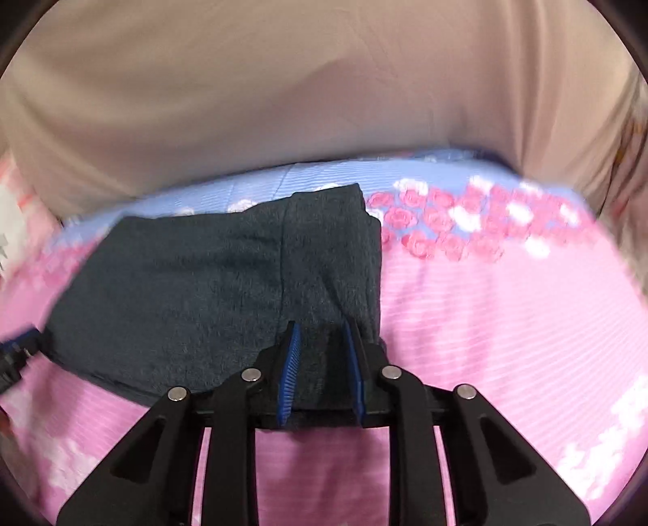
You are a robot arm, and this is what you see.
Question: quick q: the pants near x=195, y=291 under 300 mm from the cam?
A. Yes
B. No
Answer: A. Yes

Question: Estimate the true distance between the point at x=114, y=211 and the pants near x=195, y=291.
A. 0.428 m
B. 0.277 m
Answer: B. 0.277 m

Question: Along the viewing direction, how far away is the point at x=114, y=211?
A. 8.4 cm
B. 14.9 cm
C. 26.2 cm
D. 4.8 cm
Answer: C. 26.2 cm

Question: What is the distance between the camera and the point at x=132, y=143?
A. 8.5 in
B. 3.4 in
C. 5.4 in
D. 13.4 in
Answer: A. 8.5 in

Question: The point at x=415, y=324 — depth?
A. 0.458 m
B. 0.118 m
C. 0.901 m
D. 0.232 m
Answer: B. 0.118 m

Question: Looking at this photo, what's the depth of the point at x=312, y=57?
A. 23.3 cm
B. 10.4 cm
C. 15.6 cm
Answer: C. 15.6 cm

